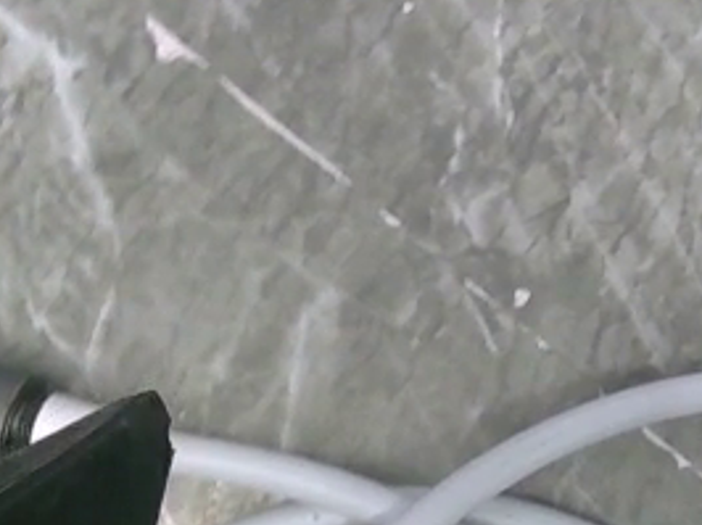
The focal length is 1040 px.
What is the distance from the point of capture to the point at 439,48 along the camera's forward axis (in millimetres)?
403

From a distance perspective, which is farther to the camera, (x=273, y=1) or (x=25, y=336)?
(x=273, y=1)

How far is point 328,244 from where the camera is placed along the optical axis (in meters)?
0.387

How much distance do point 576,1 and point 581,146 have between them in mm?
61

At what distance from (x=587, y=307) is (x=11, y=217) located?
211 mm

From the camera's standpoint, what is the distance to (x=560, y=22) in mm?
405

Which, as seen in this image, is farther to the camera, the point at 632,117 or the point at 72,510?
the point at 632,117

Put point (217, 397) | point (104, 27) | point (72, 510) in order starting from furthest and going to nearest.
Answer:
point (104, 27), point (217, 397), point (72, 510)

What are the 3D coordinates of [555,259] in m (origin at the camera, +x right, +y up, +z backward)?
(0.077, 0.001, -0.384)

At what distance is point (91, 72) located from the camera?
40.4 cm

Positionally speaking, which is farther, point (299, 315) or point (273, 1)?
point (273, 1)

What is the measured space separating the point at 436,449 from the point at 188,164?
139 mm

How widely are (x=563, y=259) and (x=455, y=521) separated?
0.109 meters

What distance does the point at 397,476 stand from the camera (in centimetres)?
36.8

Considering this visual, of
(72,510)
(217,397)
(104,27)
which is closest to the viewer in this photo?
(72,510)

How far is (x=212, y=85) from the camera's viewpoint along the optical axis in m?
0.402

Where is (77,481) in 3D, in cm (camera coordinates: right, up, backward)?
(-3.1, -2.5, -12.3)

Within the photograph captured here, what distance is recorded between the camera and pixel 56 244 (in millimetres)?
389

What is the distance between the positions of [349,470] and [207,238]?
0.099 metres

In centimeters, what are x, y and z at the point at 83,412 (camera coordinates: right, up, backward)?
(-8.4, -4.9, -34.6)

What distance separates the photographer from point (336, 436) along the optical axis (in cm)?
37.2

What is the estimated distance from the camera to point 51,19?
1.340 ft

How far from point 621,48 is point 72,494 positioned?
0.331 metres
